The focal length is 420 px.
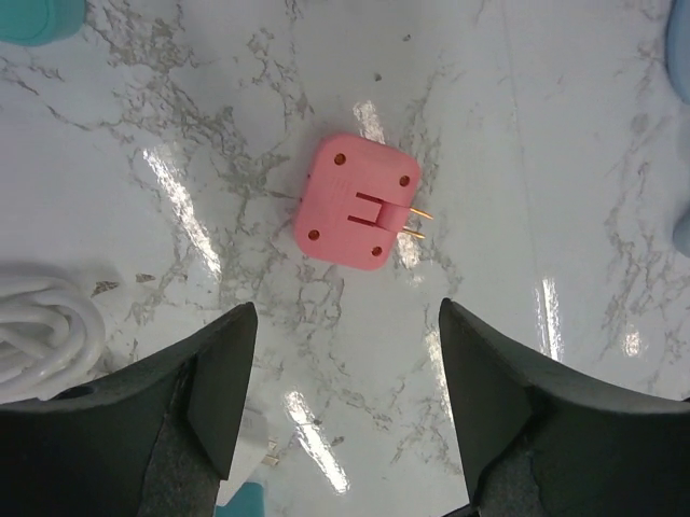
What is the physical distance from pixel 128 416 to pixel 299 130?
6.60 inches

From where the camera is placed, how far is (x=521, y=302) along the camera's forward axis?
28.9 cm

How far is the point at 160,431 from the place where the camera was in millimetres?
75

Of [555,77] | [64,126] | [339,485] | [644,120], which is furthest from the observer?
[339,485]

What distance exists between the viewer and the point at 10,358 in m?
0.190

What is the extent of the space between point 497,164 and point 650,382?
271 millimetres

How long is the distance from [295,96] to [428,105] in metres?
0.069

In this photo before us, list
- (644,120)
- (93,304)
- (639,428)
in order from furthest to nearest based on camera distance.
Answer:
(644,120) → (93,304) → (639,428)

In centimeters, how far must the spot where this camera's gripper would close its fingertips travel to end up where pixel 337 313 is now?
10.7

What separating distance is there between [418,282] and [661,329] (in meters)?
0.229

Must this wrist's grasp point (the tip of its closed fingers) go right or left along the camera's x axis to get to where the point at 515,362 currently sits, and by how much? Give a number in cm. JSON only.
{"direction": "right", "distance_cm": 3.7}

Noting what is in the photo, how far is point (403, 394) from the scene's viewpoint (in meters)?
0.296

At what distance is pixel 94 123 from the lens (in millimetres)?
184

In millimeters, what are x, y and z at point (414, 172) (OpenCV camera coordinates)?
(32, -44, 215)

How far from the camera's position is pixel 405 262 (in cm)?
25.3

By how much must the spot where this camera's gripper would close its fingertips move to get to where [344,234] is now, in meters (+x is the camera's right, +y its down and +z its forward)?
(-0.002, -0.032, 0.069)

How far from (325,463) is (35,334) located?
203mm

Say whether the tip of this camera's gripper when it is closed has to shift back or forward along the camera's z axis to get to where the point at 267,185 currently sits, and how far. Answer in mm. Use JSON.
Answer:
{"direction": "forward", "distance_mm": 65}

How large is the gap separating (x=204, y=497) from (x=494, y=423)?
0.068m

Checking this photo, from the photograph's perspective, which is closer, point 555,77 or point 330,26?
point 330,26

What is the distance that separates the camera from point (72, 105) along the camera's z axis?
0.180 meters

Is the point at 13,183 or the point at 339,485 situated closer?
the point at 13,183

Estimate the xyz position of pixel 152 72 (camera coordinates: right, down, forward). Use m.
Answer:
(-0.086, -0.082, 0.182)

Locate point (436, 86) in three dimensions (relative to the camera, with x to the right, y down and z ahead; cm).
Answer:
(4.3, -8.9, 21.6)

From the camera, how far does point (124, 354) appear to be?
0.231m

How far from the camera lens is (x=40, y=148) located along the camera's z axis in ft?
0.599

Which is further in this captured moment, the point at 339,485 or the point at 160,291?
the point at 339,485
